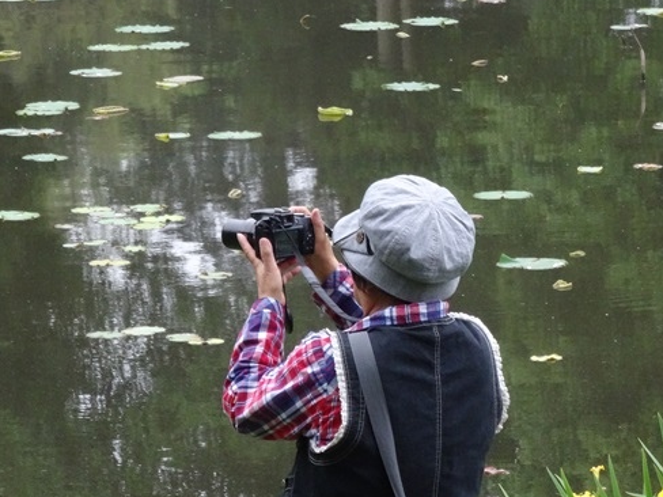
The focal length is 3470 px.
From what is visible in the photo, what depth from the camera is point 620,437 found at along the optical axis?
947cm

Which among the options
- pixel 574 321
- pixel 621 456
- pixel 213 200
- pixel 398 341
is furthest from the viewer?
pixel 213 200

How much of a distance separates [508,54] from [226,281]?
590 centimetres

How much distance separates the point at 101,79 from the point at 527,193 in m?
4.03

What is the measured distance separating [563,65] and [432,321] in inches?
444

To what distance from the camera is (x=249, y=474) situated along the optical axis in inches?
365

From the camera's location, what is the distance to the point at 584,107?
15415 millimetres

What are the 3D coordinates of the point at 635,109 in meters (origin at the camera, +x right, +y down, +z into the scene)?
(1.34, -0.61, 15.25)

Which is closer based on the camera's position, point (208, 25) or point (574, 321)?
point (574, 321)

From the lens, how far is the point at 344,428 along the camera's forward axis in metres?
5.43

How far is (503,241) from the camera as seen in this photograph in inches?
485

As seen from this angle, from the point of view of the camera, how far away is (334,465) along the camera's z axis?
5.56 metres

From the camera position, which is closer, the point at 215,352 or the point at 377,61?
the point at 215,352

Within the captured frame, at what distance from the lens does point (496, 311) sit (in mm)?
11071

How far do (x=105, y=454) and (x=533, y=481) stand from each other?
121 centimetres

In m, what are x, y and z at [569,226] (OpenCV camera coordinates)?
(0.87, -0.08, 12.60)

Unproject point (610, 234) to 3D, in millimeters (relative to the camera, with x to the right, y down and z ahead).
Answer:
(996, -51, 12371)

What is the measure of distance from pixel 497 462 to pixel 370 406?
3.95 meters

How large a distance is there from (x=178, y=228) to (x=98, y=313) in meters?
1.55

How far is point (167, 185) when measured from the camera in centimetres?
1372

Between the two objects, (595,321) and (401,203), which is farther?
(595,321)

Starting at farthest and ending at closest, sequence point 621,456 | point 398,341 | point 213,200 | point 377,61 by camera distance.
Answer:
point 377,61 > point 213,200 > point 621,456 > point 398,341

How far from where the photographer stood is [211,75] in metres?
17.0
